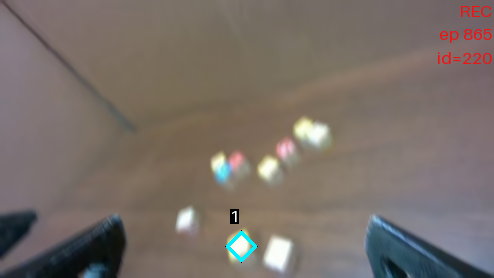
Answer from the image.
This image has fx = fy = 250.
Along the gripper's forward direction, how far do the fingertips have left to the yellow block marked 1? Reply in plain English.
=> 18.2 centimeters from the fingertips.
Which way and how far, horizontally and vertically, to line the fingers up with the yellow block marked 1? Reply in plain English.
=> About 0.6 centimeters left and 21.2 centimeters down.
